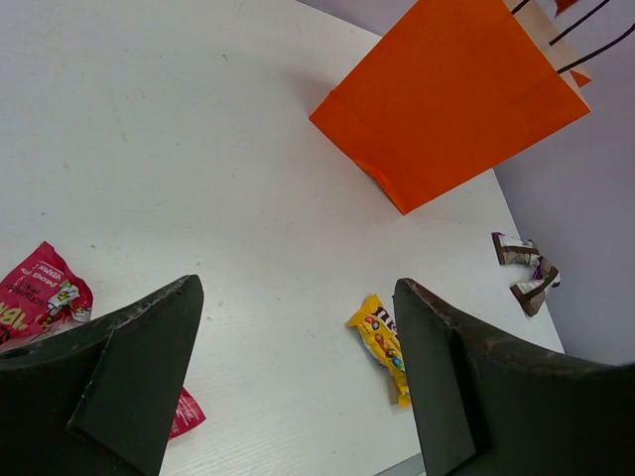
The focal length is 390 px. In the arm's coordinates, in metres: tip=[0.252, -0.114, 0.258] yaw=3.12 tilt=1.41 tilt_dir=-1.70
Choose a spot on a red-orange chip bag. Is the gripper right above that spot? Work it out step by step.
Red-orange chip bag: at (43, 295)
Going straight down, the gripper lands at: (145, 372)
Error right in the picture ≈ -0.089 m
Error up in the picture ≈ 0.046 m
Picture right, in the arm's axes = (cos(yaw), sin(yaw)) = (cos(3.12), sin(3.12)) = (-1.000, 0.022)
Picture up, in the arm's axes = (-sin(yaw), cos(yaw)) = (-0.022, -1.000)
Move = error right · picture right + error up · picture up = -0.089 · (-1.000, 0.022) + 0.046 · (-0.022, -1.000) = (0.088, -0.048) m
Target = tip + move = (0.252, -0.114) + (0.088, -0.048) = (0.340, -0.162) m
Distance to move = √(0.088² + (-0.048)²) = 0.100 m
Lined up (within 0.02 m)? 0.100 ≥ 0.02, so no
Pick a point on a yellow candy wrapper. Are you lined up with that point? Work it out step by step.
Yellow candy wrapper: at (373, 321)
Going straight down, the gripper lands at: (145, 372)
Error right in the picture ≈ 0.236 m
Error up in the picture ≈ 0.078 m
Picture right, in the arm's axes = (cos(yaw), sin(yaw)) = (cos(3.12), sin(3.12)) = (-1.000, 0.022)
Picture up, in the arm's axes = (-sin(yaw), cos(yaw)) = (-0.022, -1.000)
Move = error right · picture right + error up · picture up = 0.236 · (-1.000, 0.022) + 0.078 · (-0.022, -1.000) = (-0.238, -0.073) m
Target = tip + move = (0.252, -0.114) + (-0.238, -0.073) = (0.014, -0.187) m
Distance to move = √((-0.238)² + (-0.073)²) = 0.249 m
Lined up (within 0.02 m)? 0.249 ≥ 0.02, so no
